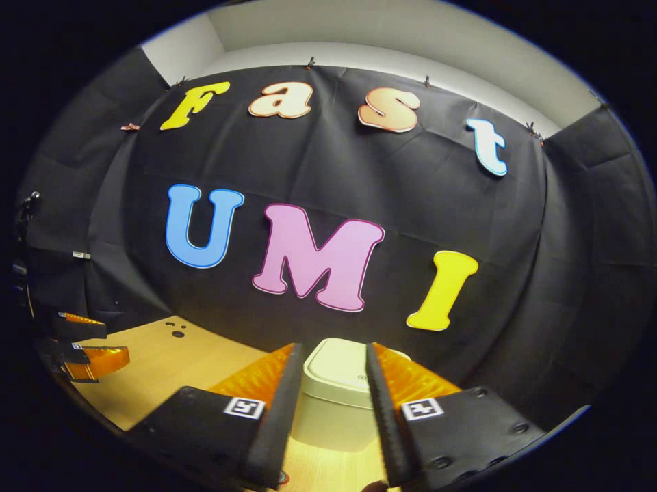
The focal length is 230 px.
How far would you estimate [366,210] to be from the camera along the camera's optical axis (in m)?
0.606

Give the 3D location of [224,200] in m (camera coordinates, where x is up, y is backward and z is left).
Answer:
(0.163, -0.621, 0.324)

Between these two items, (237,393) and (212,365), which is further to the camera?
(212,365)

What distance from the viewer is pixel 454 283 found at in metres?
0.588

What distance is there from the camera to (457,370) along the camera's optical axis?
622 mm

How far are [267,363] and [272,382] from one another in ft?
0.078

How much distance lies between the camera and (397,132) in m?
0.594

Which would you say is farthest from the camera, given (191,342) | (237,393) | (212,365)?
(191,342)

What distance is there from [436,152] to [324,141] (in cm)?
35.8

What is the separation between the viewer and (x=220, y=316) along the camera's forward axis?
0.729 metres

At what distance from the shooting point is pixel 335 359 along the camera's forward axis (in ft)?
1.215

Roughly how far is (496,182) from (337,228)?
587mm

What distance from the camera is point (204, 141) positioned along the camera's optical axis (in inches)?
23.30

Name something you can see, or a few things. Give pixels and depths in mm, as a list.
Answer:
- bin [335, 393]: 268 mm

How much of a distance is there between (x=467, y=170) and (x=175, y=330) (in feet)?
4.218

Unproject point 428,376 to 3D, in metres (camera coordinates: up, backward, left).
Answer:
(-0.080, -0.089, -0.053)

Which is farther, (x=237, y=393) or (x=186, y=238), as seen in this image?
(x=186, y=238)

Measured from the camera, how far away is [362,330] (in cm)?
64.6
